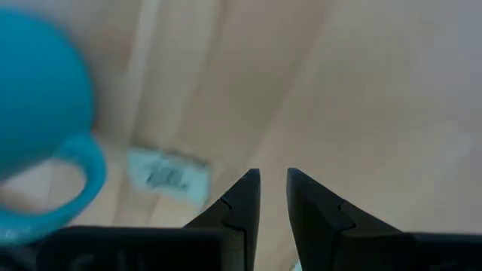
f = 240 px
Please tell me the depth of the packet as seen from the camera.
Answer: approximately 16.4 centimetres
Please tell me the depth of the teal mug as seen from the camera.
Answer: approximately 12.4 centimetres
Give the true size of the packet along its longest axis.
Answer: approximately 6.1 centimetres
